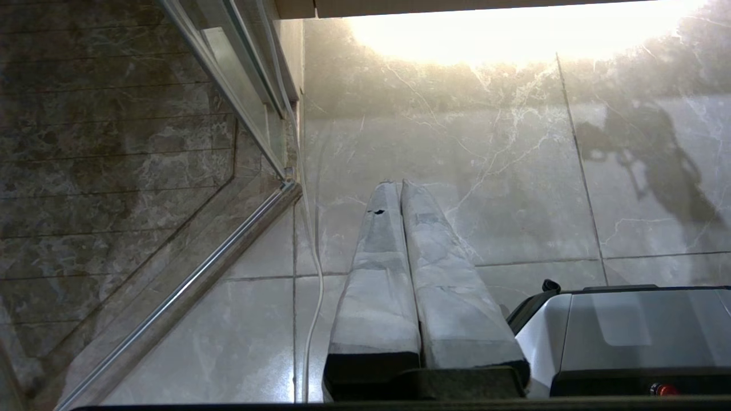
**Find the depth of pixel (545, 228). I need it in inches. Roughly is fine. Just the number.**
25

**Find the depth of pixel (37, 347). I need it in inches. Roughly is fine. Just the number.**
23

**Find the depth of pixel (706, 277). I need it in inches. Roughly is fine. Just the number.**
25

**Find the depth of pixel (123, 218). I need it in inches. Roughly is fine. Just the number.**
24

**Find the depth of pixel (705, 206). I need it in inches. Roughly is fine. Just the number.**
26

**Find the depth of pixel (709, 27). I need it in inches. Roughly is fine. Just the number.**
30

